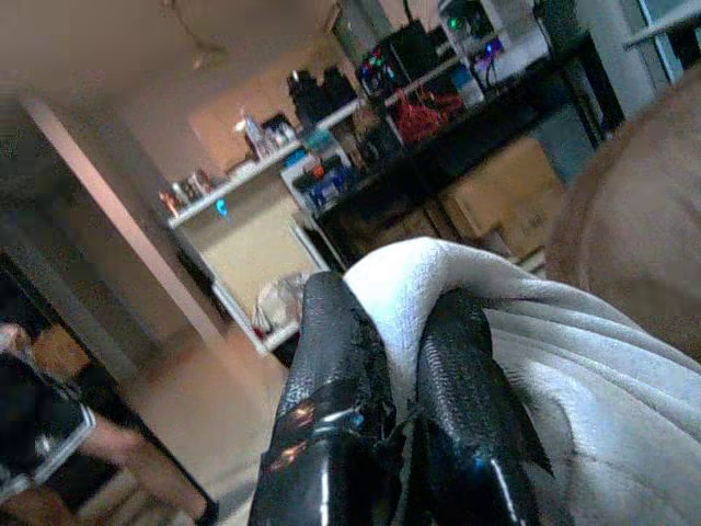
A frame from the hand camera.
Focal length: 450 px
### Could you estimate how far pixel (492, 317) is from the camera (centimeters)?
10.7 cm

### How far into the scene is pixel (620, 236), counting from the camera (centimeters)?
54.4 cm

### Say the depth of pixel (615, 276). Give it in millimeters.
545 mm

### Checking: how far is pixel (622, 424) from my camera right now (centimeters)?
7.0 cm

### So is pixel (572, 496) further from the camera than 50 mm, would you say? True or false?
true

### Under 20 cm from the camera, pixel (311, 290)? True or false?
true

